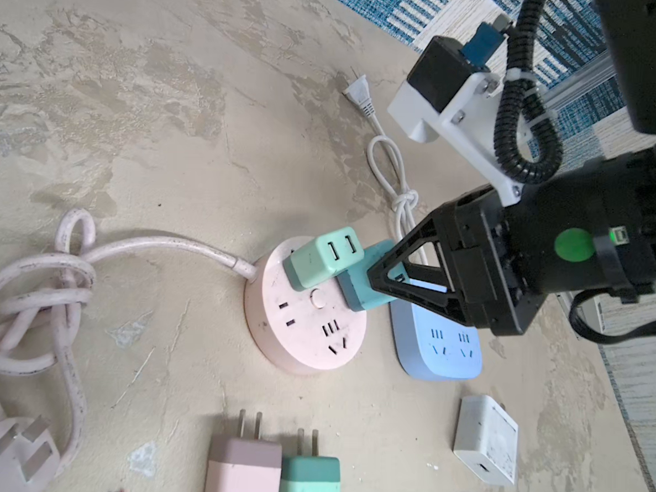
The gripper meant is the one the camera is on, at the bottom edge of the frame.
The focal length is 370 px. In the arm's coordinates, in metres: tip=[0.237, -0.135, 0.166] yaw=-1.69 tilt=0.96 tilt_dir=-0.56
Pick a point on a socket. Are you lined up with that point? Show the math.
Socket: pixel (306, 331)
Going straight down, the gripper lands at: (142, 443)
Error right in the image ≈ 0.102 m
Error up in the image ≈ 0.068 m
Image right, in the arm's axes = (cos(yaw), sin(yaw)) = (cos(-1.69), sin(-1.69)) = (-0.119, -0.993)
Image up, in the arm's axes = (-sin(yaw), cos(yaw)) = (0.993, -0.119)
Move = error right · image right + error up · image up = 0.102 · (-0.119, -0.993) + 0.068 · (0.993, -0.119) = (0.055, -0.109) m
Goal = tip + move = (0.237, -0.135) + (0.055, -0.109) = (0.292, -0.244) m
Distance to move = √(0.055² + (-0.109)²) = 0.122 m
Lined up (within 0.02 m)? 0.122 ≥ 0.02, so no
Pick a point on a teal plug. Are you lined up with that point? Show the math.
Teal plug: pixel (332, 250)
Going straight down, the gripper lands at: (142, 443)
Error right in the image ≈ 0.095 m
Error up in the image ≈ 0.110 m
Image right, in the arm's axes = (cos(yaw), sin(yaw)) = (cos(-1.69), sin(-1.69)) = (-0.119, -0.993)
Image up, in the arm's axes = (-sin(yaw), cos(yaw)) = (0.993, -0.119)
Move = error right · image right + error up · image up = 0.095 · (-0.119, -0.993) + 0.110 · (0.993, -0.119) = (0.098, -0.107) m
Goal = tip + move = (0.237, -0.135) + (0.098, -0.107) = (0.335, -0.242) m
Distance to move = √(0.098² + (-0.107)²) = 0.145 m
Lined up (within 0.02 m)? 0.145 ≥ 0.02, so no
